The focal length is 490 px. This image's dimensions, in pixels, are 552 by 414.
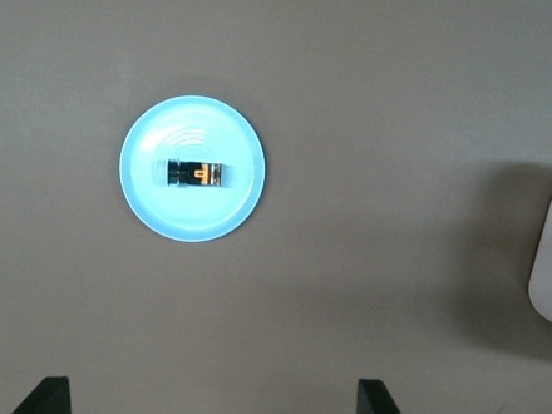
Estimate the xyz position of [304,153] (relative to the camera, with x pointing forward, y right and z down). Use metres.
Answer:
(0.641, 0.036, -0.069)

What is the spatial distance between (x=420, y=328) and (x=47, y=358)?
515mm

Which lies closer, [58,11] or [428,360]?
[58,11]

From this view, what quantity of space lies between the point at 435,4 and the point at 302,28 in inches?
6.72

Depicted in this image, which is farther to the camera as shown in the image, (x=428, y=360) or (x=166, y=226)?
(x=428, y=360)

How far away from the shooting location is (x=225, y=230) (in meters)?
0.628

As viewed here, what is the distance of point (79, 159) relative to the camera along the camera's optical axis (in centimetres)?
62.5

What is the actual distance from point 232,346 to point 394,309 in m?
0.225

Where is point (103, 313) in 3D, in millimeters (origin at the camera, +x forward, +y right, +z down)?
(643, -235, 145)

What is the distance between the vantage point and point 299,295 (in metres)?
0.656

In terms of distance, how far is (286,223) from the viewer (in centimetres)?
64.7

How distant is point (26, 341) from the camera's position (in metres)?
0.641

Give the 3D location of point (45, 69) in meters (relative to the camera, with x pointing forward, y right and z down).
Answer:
(0.614, -0.298, -0.178)

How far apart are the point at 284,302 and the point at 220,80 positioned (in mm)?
304

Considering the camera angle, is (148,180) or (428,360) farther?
(428,360)

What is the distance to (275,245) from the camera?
648mm

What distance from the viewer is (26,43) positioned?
61.0cm

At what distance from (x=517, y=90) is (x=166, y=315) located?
1.795 feet

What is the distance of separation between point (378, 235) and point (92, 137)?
39.8 centimetres

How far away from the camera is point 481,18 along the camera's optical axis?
0.639m

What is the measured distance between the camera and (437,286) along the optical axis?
0.665 m
